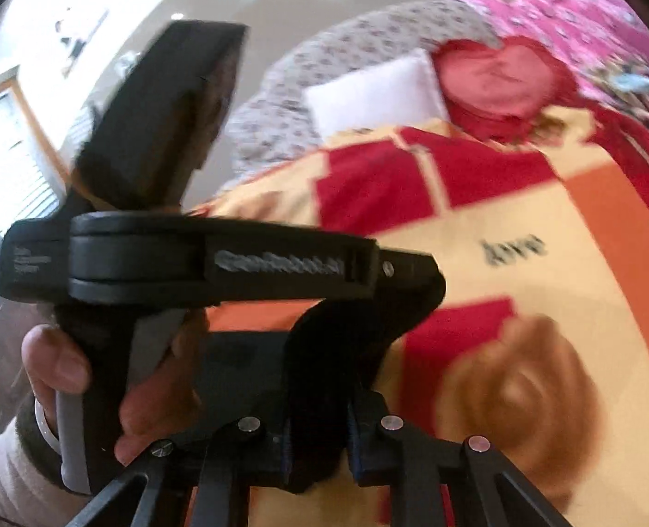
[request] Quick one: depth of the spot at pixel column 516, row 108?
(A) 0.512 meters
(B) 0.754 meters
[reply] A
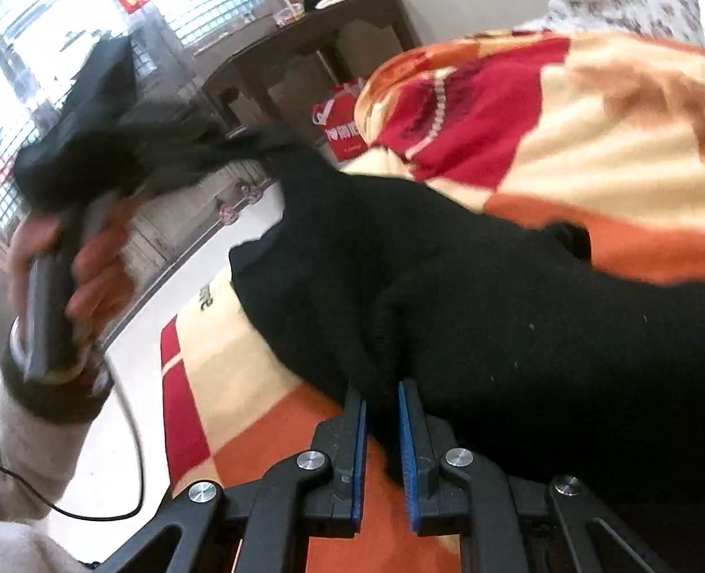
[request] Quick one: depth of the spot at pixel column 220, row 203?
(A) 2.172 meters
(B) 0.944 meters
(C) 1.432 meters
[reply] A
